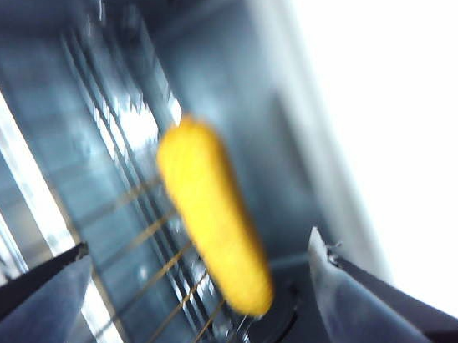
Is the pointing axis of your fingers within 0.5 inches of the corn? nope
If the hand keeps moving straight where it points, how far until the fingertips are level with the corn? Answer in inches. approximately 3.0 inches
